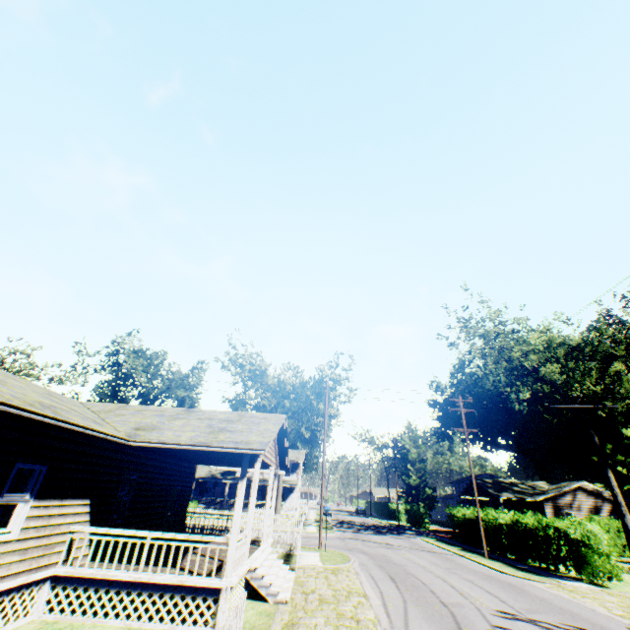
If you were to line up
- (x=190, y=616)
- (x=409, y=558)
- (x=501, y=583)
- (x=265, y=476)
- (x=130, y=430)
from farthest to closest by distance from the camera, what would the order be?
1. (x=265, y=476)
2. (x=409, y=558)
3. (x=501, y=583)
4. (x=130, y=430)
5. (x=190, y=616)

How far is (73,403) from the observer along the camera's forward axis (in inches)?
523

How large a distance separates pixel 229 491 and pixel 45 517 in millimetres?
47641

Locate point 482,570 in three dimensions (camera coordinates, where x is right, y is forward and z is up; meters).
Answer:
(10.14, 19.03, -15.43)

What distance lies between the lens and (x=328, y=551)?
68.6 ft

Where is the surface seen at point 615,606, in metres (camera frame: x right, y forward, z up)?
(12.45, 13.04, -12.08)

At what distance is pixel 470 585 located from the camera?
15.1m

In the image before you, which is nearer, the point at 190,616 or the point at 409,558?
the point at 190,616

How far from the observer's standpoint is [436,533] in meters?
40.7

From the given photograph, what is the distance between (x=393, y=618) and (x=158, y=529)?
10983 millimetres

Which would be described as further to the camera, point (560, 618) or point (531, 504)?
point (531, 504)

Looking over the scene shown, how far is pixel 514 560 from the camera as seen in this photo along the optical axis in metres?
22.7

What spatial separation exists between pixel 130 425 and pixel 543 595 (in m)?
19.5

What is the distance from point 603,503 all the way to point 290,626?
4668 centimetres

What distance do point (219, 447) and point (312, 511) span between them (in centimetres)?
7149

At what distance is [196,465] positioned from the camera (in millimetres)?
19156

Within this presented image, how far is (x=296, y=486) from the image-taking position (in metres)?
46.0

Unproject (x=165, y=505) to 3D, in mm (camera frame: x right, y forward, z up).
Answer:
(-7320, 15461, -9349)

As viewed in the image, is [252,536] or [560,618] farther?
[252,536]

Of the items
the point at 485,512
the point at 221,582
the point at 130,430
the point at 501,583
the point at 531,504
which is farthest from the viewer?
the point at 531,504

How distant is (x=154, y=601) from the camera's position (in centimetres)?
1021

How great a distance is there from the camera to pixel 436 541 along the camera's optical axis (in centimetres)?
3041

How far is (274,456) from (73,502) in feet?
29.7
